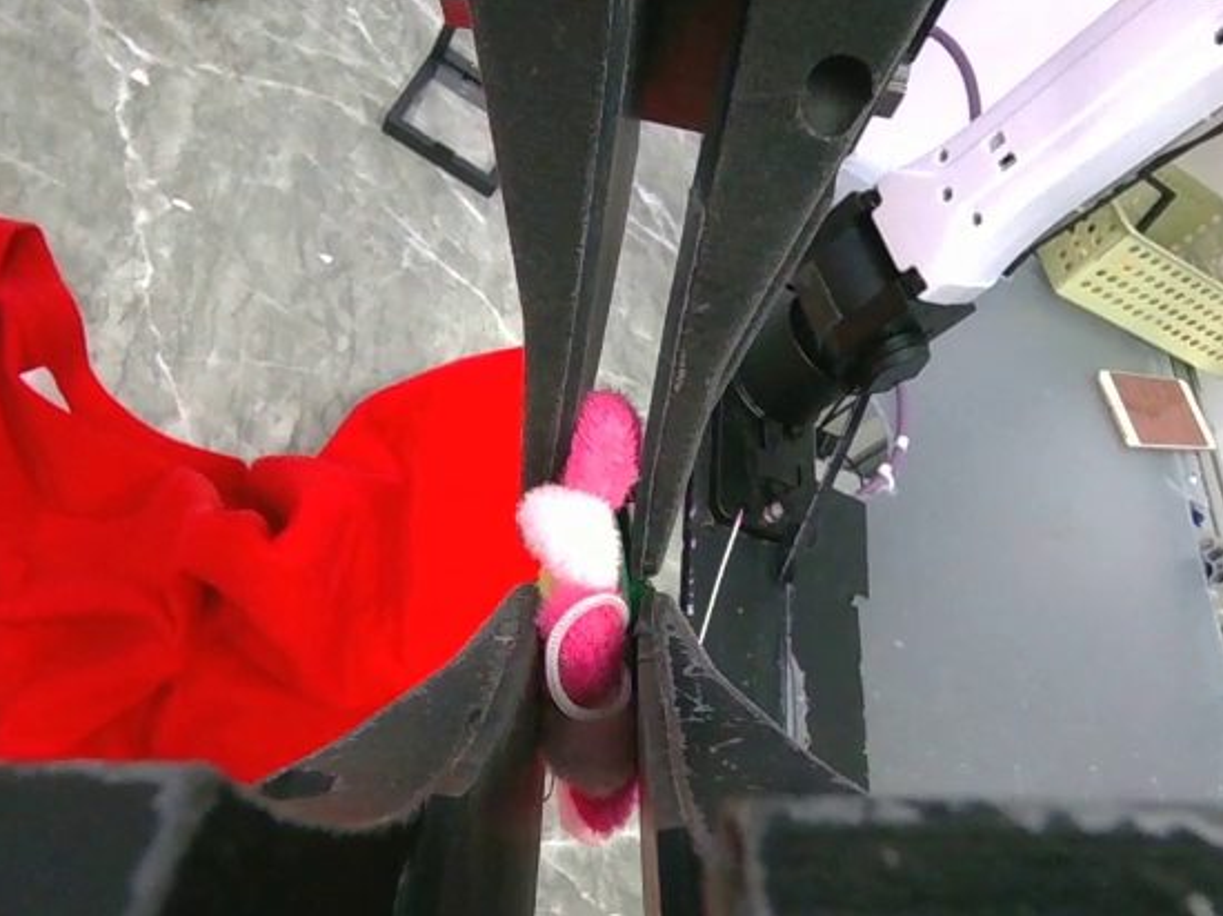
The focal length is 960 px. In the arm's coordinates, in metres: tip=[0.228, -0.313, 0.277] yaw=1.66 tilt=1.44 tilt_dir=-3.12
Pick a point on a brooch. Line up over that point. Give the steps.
Brooch: pixel (583, 541)
Spot straight below the gripper: (277, 865)
Gap right in the image: about -0.012 m (measured parallel to the ground, though from here the point appears right of the landing spot)
Gap up in the image: about -0.001 m
Image right, in the arm's axes = (cos(yaw), sin(yaw)) = (cos(1.66), sin(1.66)) = (-0.089, 0.996)
Image up, in the arm's axes = (-sin(yaw), cos(yaw)) = (-0.996, -0.089)
Move = gap right * image right + gap up * image up = -0.012 * (-0.089, 0.996) + (-0.001) * (-0.996, -0.089) = (0.002, -0.012) m
New position = tip + move = (0.228, -0.313) + (0.002, -0.012) = (0.230, -0.325) m
Distance to move = sqrt(0.002^2 + (-0.012)^2) = 0.012 m
Lined up before moving (within 0.02 m)? 0.012 < 0.02, so yes
